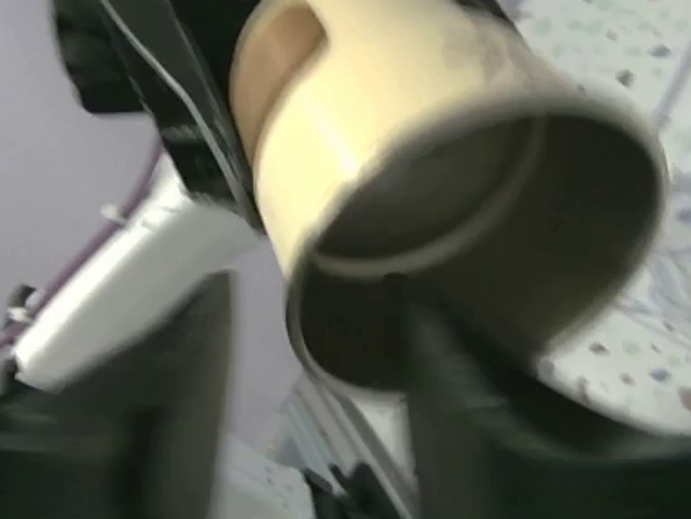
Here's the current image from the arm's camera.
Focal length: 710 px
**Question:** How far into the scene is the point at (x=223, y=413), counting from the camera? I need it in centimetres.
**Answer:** Approx. 13.5 cm.

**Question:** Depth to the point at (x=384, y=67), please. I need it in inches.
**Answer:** Approx. 5.0 in.

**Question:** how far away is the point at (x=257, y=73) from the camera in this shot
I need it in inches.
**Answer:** Approx. 6.1 in.

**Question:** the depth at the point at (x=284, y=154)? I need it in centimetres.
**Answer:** Approx. 13.7 cm.

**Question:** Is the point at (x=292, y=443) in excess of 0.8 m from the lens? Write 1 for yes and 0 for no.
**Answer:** 1

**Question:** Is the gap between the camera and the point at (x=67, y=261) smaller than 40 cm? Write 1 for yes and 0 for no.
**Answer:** 0

